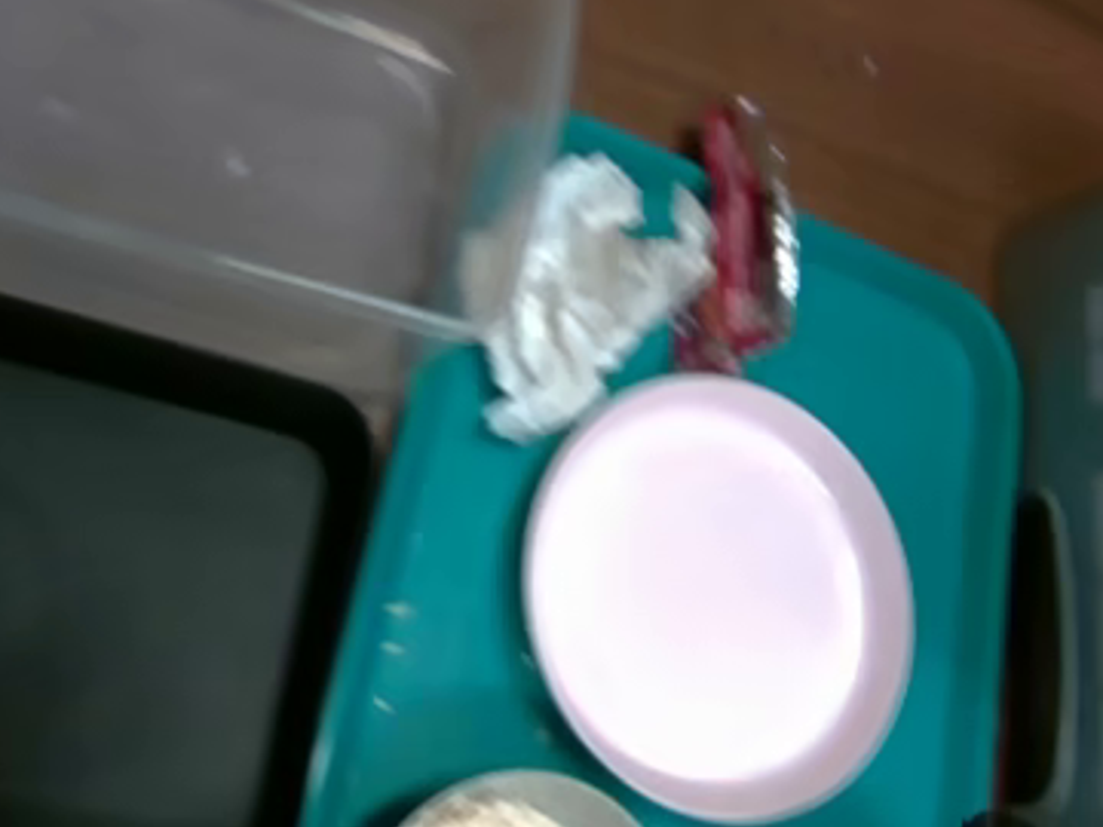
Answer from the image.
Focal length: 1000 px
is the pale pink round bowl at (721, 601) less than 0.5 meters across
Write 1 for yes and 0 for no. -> 1
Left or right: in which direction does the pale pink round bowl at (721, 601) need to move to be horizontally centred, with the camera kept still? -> Left.
